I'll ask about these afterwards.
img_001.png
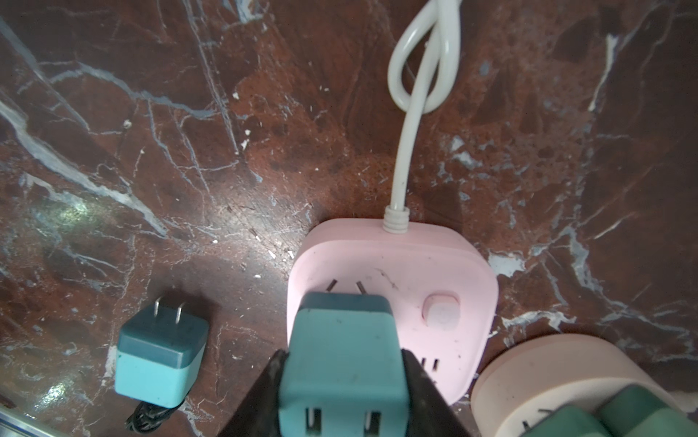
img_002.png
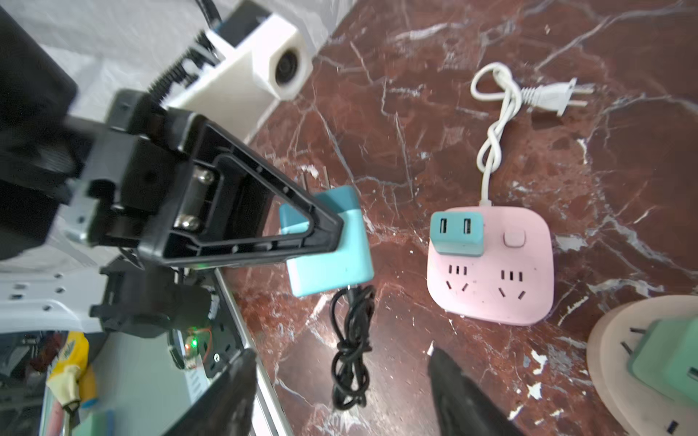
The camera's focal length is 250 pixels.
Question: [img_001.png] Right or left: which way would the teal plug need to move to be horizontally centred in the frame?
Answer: right

